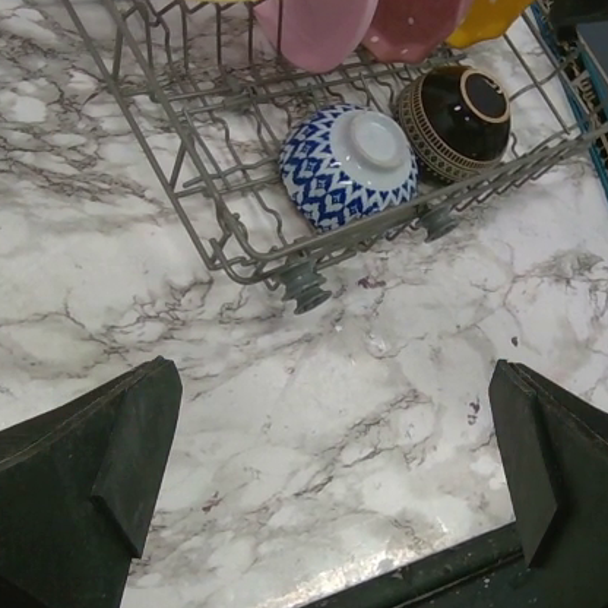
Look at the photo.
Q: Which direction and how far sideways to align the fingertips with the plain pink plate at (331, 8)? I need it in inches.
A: 0.6 inches left or so.
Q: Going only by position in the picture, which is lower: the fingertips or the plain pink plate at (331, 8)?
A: In the picture, the fingertips appear lower than the plain pink plate at (331, 8).
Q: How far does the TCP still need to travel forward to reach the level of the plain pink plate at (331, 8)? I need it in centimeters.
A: I'd say 35.7 centimeters.
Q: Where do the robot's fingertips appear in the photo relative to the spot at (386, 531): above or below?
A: In the photo, the robot's fingertips are above the spot at (386, 531).
